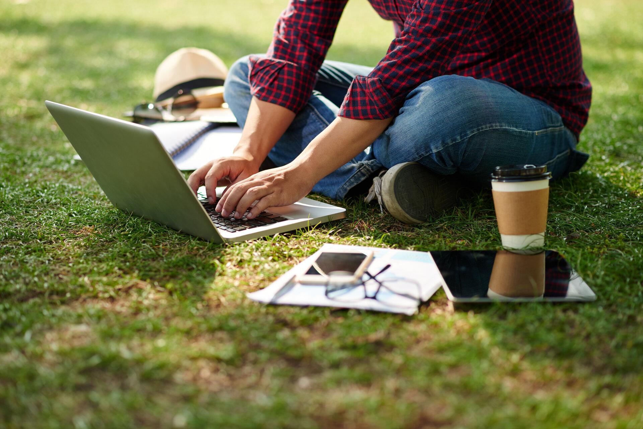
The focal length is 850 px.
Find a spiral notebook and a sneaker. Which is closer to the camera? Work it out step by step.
Spiral notebook: pixel (196, 141), depth ≈ 196.9 cm
Sneaker: pixel (414, 193), depth ≈ 145.6 cm
Compare the depths: 145.6 < 196.9
Closer to the camera: sneaker
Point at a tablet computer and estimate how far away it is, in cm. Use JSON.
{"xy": [509, 277], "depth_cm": 122.0}
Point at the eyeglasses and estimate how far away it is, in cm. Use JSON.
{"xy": [378, 291], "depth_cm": 119.4}
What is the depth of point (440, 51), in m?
1.410
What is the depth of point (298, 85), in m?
1.649
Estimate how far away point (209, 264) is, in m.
1.298
